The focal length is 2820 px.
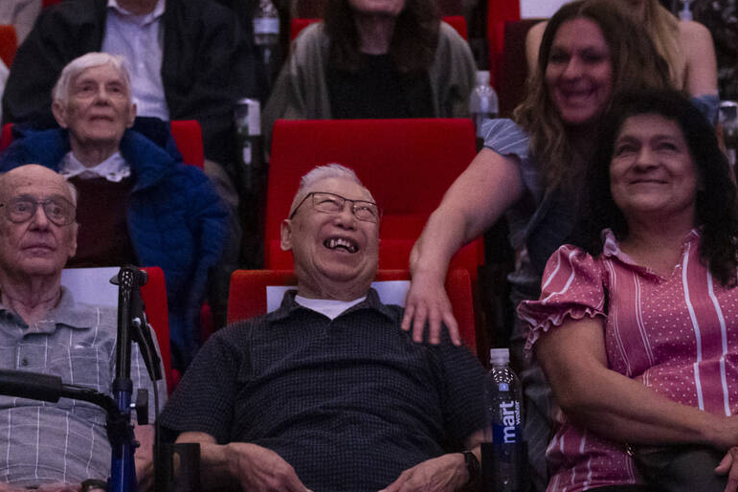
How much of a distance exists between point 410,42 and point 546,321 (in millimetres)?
3322

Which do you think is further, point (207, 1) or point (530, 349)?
point (207, 1)

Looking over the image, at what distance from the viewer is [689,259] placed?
541cm

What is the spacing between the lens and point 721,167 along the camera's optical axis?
551cm

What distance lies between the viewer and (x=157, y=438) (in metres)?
5.00

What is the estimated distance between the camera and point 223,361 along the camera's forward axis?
5654 mm

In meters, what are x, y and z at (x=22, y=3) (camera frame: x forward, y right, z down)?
(10.24, -1.26, -0.88)

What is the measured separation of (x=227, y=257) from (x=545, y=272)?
6.44 feet

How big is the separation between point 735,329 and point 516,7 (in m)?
5.06

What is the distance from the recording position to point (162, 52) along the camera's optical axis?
8.79 metres

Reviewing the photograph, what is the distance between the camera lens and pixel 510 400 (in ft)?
17.1

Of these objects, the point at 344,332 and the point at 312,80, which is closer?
the point at 344,332

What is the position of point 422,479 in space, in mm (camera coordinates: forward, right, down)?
(5150, 98, 425)

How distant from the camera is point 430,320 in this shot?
551 centimetres

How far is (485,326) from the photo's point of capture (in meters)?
6.49

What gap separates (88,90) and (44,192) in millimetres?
1281

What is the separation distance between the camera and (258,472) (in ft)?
16.9

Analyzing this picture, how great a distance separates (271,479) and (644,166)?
977 mm

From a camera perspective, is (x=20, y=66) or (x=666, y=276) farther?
(x=20, y=66)

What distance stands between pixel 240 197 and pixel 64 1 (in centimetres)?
120

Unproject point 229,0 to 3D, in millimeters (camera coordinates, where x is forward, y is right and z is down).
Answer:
(10065, -500, -878)
